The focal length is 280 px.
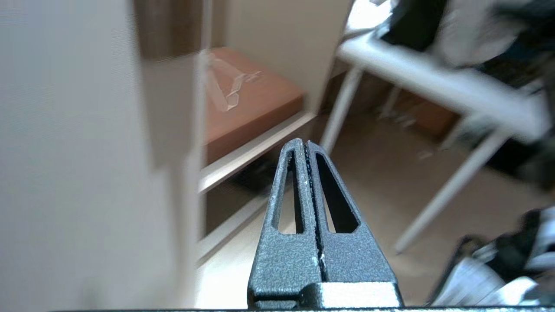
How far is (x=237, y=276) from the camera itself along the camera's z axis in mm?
1016

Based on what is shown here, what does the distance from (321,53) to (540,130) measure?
0.658 meters

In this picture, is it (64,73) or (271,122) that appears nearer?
(64,73)

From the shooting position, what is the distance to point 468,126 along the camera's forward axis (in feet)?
6.563

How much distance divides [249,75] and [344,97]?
360mm

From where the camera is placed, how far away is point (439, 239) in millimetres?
1351

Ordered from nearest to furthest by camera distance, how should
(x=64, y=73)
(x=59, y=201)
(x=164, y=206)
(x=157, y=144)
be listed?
(x=64, y=73), (x=59, y=201), (x=157, y=144), (x=164, y=206)

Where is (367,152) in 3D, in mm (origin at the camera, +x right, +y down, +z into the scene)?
(552, -44, 1737)

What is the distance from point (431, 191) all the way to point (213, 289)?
1.292 meters

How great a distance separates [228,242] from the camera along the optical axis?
109.8 cm

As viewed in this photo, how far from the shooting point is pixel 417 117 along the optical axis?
208.2 centimetres

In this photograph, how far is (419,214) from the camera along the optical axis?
4.741ft

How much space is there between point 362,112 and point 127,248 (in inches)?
75.50

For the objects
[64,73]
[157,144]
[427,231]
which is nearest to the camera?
[64,73]

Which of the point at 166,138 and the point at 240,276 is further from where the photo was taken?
the point at 240,276

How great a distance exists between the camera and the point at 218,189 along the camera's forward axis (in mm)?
1201

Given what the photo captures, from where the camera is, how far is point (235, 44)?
1198 mm

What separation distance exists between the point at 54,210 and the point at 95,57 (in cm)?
17.3

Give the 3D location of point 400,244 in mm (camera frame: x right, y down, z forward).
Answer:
(520, 356, 1188)

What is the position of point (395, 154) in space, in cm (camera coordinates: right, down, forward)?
(74.5, -3.7, 178.9)

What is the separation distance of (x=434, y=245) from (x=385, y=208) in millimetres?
269

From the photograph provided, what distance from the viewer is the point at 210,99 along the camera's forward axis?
0.875 m
